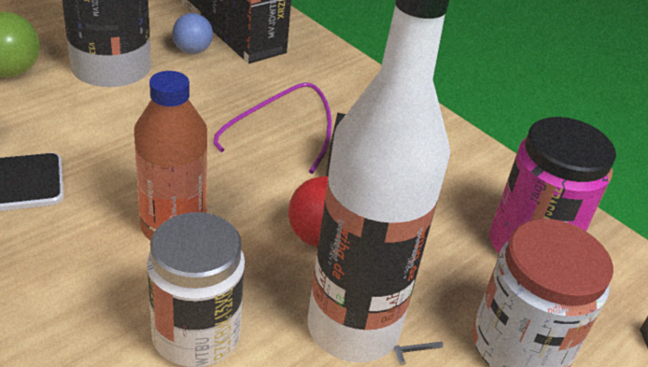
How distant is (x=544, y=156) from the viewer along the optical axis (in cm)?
60.3

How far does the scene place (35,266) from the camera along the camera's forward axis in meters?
0.620

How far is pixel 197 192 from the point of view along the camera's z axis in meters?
0.628

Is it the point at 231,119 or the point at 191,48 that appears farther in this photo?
the point at 191,48

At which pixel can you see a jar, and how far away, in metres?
(195, 289), 0.507 metres

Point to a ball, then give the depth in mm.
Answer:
(192,34), 855 mm

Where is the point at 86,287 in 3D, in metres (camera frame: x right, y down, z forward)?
(-0.192, 0.084, 0.609)

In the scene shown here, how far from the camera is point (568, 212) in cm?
62.0

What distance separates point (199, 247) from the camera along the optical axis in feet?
1.686

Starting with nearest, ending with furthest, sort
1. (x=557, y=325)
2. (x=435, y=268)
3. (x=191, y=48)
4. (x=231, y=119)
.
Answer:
1. (x=557, y=325)
2. (x=435, y=268)
3. (x=231, y=119)
4. (x=191, y=48)

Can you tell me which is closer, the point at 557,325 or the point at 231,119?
the point at 557,325

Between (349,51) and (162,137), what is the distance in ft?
1.323

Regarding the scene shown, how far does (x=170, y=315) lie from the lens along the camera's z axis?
0.522m

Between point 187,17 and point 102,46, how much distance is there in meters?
0.115

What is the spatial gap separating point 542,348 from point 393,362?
0.369ft

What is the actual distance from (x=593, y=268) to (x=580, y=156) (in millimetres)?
111

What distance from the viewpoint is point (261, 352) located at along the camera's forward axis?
22.83 inches

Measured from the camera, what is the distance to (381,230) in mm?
489

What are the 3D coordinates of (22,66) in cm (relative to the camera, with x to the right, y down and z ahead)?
(-31.7, -12.3, 79.3)
